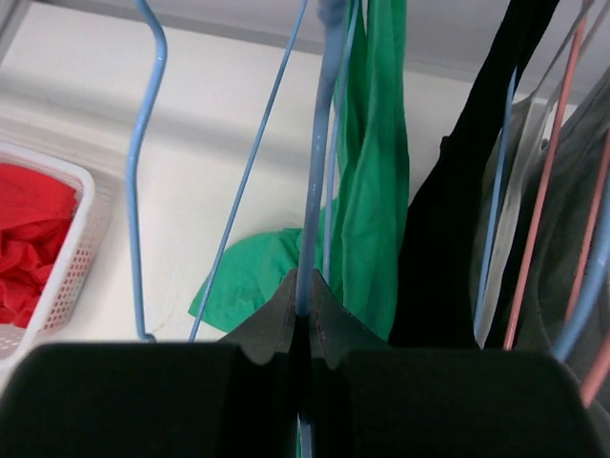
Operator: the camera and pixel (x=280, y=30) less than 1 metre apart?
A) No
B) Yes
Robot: B
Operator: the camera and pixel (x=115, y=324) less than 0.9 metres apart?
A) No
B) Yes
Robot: B
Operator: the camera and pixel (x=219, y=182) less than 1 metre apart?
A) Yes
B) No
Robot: A
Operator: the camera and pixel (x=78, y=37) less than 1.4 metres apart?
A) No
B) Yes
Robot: B
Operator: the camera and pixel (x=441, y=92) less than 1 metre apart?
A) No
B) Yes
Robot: B
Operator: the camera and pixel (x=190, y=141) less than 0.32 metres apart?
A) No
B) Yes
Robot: A
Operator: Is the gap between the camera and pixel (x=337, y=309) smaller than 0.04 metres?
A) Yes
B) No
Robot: B
